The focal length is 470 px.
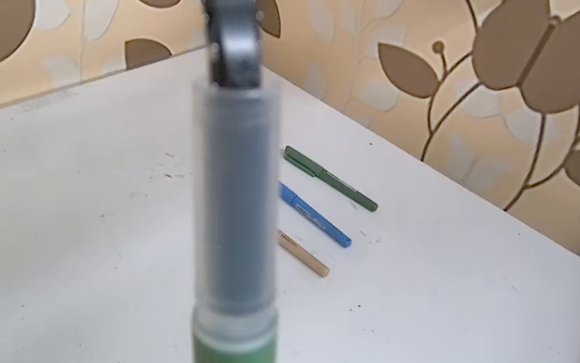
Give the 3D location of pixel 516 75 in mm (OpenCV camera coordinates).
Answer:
(296, -133, 667)

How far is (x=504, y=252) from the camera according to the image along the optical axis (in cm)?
59.6

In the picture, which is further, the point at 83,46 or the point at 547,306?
the point at 83,46

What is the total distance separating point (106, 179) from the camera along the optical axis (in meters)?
0.51

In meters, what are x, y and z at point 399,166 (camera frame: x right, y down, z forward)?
(0.147, -0.020, 0.679)

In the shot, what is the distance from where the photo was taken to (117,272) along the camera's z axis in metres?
0.42

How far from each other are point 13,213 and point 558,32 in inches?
26.09

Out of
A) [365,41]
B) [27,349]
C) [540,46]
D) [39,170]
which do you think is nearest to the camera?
[27,349]

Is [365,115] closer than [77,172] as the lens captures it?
No

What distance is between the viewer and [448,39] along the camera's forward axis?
700 millimetres

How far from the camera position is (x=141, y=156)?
0.56 meters

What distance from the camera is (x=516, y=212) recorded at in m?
0.73

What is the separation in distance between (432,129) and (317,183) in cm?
25.1

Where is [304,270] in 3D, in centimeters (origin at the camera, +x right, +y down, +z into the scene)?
(1.1, 8.4, 48.9)

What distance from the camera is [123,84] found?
665 mm

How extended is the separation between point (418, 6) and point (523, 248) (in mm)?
341

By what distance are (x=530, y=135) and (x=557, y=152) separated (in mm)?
37

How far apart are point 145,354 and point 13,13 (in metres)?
0.43

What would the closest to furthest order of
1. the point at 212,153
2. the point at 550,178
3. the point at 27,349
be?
the point at 212,153, the point at 27,349, the point at 550,178

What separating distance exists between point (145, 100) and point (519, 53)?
50.7 centimetres

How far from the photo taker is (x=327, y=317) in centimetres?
45.3

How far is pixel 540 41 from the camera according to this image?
0.64 m
